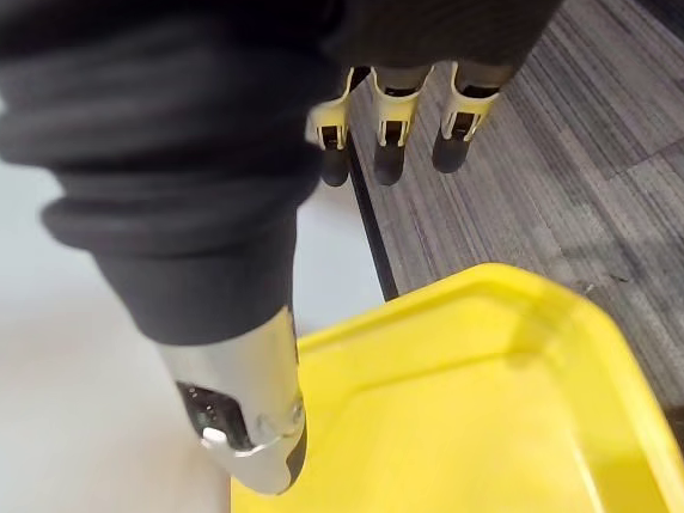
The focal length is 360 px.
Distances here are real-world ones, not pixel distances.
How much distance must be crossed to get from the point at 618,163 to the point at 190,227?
0.729 metres

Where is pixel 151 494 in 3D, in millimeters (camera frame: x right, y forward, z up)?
(-165, 299, -206)

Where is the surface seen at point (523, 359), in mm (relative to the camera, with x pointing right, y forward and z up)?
(107, 214, -61)

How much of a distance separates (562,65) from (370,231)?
1.650 ft

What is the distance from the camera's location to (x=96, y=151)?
0.132 feet

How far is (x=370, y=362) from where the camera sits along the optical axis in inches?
10.58

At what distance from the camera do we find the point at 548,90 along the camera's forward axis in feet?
2.339

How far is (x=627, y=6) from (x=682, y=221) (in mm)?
408

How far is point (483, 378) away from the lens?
0.221m

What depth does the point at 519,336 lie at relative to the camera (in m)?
0.219

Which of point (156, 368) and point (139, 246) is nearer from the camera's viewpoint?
point (139, 246)

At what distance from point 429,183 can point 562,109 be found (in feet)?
0.896

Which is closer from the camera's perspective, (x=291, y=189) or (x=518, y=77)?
(x=291, y=189)

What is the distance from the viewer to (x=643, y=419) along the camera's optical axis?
17.2 cm

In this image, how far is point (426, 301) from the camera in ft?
0.800

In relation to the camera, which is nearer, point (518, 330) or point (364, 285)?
point (518, 330)

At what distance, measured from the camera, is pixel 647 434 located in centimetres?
16.9
